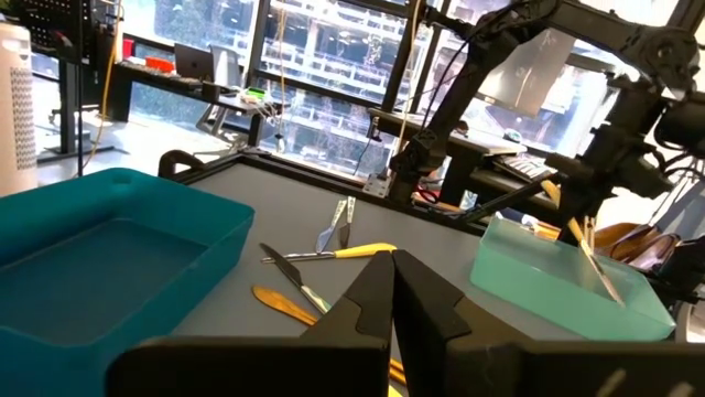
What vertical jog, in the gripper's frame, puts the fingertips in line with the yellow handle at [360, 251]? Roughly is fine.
Down 20 cm
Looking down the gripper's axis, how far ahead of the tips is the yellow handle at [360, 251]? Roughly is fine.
Approx. 38 cm
